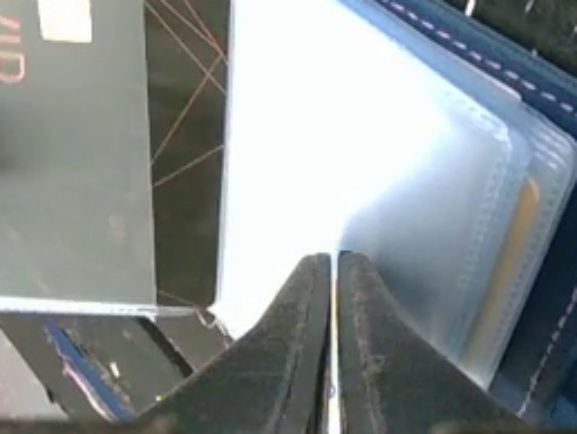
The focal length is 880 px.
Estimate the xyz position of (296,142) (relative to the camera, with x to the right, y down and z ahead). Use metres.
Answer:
(0.002, -0.013, 0.153)

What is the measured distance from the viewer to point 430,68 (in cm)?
12.0

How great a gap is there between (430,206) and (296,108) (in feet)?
0.103

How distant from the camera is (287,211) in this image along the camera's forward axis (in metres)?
0.165

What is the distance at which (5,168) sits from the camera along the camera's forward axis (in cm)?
17.2

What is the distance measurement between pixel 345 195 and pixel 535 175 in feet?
0.139

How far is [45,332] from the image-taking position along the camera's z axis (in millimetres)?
357

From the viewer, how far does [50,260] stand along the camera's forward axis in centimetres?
19.2

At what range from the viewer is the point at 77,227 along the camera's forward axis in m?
0.184

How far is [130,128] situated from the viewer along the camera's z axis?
0.166m

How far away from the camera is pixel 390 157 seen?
0.134 meters

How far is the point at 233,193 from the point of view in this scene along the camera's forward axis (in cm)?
17.5

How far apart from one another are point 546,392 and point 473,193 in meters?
0.035

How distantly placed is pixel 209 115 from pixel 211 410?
0.287ft

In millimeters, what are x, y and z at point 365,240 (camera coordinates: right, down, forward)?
(13, 4, 149)

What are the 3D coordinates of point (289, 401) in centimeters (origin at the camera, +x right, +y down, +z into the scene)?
(0.0, 1.8, 8.7)
